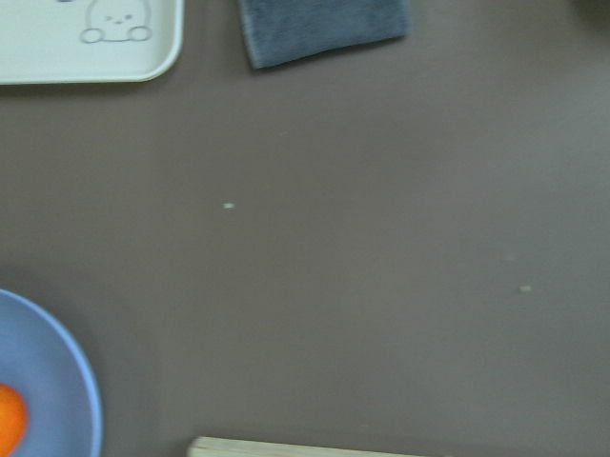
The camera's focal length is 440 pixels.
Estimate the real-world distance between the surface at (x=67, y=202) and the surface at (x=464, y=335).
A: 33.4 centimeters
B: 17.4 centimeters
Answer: A
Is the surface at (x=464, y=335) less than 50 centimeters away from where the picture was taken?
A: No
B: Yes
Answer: B
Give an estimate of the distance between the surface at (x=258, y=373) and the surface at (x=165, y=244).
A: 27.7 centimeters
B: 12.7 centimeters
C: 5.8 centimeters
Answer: B
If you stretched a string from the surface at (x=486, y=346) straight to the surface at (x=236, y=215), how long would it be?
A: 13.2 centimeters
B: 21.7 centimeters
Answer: B
